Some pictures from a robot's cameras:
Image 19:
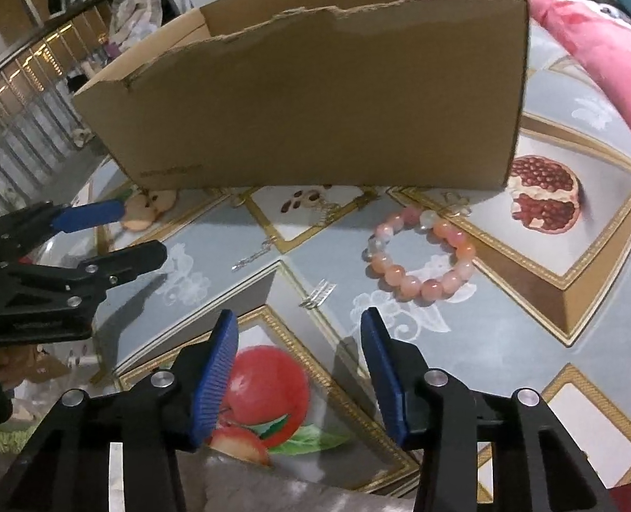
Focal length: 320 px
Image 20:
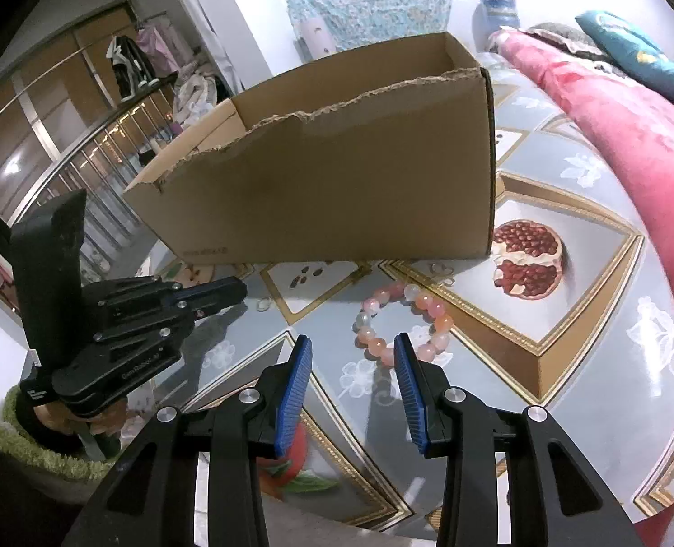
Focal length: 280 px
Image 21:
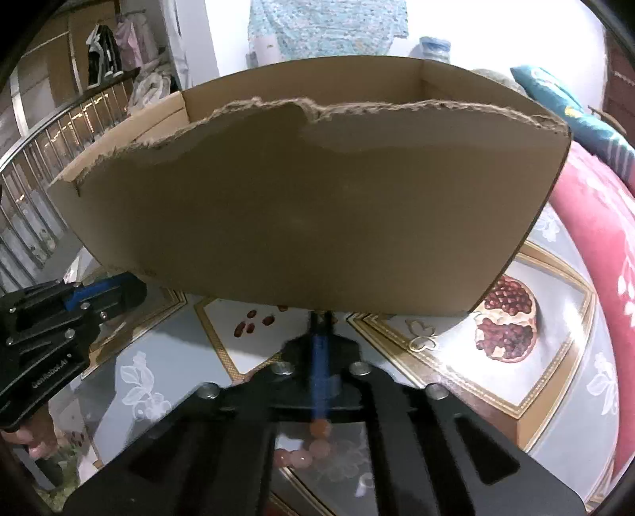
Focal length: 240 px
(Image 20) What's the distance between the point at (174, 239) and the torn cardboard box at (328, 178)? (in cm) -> About 18.7cm
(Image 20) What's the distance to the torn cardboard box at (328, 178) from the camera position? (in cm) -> About 13.7cm
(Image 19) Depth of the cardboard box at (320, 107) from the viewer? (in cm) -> About 14.6cm
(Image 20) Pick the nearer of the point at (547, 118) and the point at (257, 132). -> The point at (257, 132)
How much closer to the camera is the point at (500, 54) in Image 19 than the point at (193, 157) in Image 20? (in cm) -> 4.7cm
